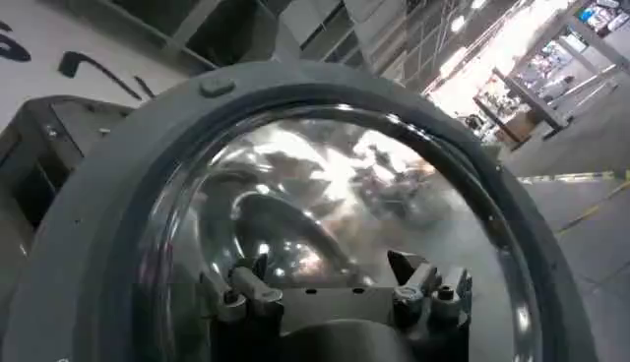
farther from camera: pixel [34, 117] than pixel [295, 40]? Nope
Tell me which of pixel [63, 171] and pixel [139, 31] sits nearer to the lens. Pixel [63, 171]
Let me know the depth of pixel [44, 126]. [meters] 0.41 m
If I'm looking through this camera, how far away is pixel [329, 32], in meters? 6.51 m
